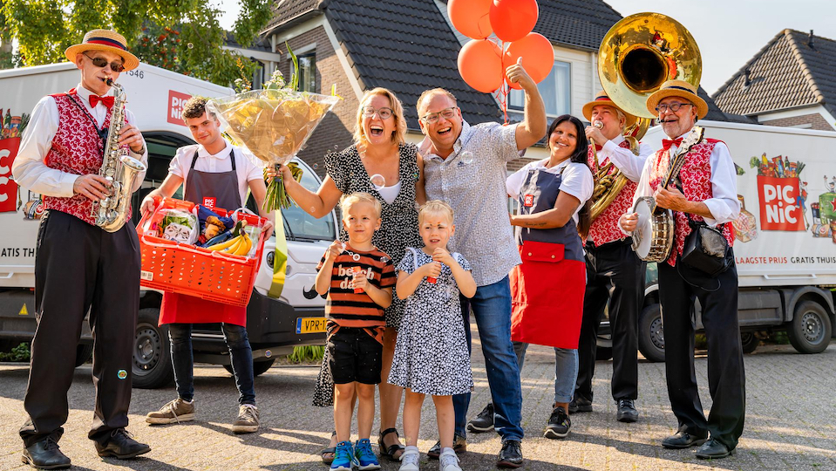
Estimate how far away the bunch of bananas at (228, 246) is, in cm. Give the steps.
Edges: (207, 249), (248, 234)
Physical size ≈ 27.6 cm
Size in pixels = √((248 - 207)² + (249 - 234)²) = 44 px
Focal length ≈ 770 px
Distance = focal length × physical size / size in pixels = 770 × 27.6 / 44 = 483.0 cm
